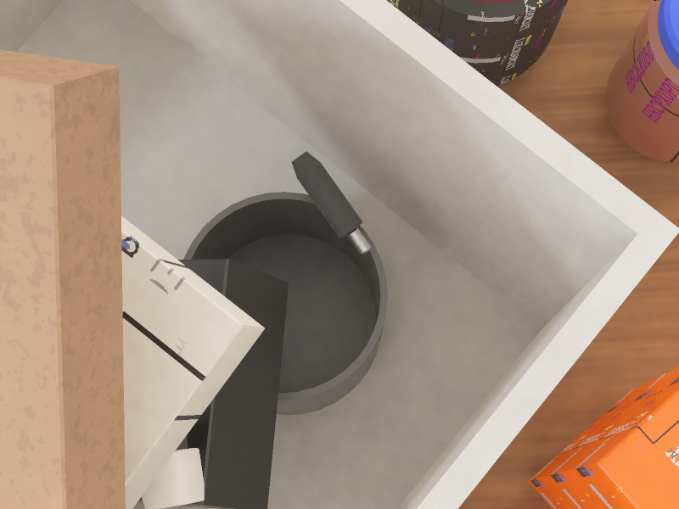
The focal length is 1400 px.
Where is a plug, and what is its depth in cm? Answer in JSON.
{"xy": [329, 200], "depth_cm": 57.3}
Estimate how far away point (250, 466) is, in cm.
52.7
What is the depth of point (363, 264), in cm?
62.9
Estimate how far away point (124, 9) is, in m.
0.69
